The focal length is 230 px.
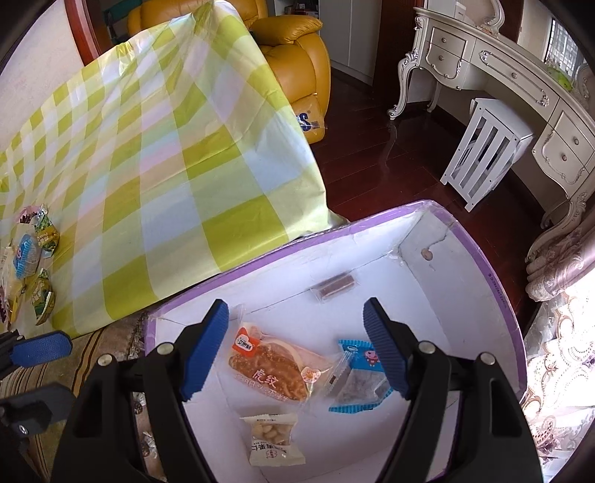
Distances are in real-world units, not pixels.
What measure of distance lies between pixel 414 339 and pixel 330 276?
0.20 meters

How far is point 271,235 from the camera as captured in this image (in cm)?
16.6

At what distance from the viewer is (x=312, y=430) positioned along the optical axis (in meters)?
0.20

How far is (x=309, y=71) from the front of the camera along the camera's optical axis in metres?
0.75

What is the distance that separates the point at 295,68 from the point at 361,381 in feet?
3.29

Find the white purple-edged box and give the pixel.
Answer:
(498, 282)

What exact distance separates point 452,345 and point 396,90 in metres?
1.49

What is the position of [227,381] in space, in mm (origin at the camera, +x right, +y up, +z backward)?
(-82, -161, -226)

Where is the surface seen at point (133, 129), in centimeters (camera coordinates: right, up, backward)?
(-25.7, 18.1, -25.8)

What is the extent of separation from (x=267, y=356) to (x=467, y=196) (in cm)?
108.9

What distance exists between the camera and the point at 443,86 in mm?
1049

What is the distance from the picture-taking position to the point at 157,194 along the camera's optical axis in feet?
0.62

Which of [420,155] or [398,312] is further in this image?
[420,155]

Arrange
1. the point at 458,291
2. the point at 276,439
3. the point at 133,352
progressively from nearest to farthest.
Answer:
the point at 133,352 < the point at 276,439 < the point at 458,291

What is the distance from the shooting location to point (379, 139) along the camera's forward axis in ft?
3.64

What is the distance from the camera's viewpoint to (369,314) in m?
0.11

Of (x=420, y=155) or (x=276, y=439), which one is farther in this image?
(x=420, y=155)

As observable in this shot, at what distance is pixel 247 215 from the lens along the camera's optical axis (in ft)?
0.56
